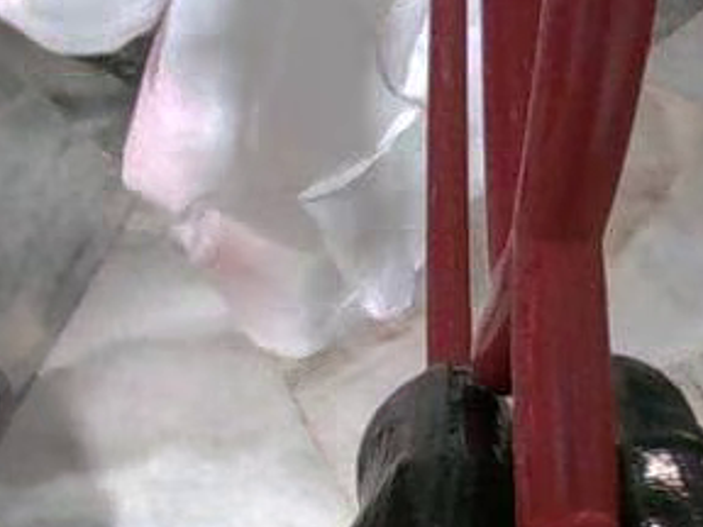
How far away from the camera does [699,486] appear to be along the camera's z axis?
0.062m

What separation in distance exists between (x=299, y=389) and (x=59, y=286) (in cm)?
21.9

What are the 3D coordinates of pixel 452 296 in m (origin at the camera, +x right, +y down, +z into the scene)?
(0.013, 0.005, 0.128)

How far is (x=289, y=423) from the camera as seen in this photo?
2.705ft

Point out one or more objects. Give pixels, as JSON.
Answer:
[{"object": "white cloth", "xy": [262, 32]}, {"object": "red hanger", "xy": [589, 54]}]

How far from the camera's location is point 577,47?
0.062m

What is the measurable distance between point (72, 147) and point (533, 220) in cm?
88.8

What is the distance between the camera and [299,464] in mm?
811

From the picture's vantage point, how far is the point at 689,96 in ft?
3.221

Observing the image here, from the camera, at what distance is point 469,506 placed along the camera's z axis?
6.3cm

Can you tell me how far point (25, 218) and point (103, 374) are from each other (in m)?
0.158

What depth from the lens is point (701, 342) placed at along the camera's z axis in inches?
34.79

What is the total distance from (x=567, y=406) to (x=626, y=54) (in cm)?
2.3

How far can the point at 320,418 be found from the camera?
82.8 centimetres

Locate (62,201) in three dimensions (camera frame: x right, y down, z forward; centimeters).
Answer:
(-24.7, -5.1, 88.9)
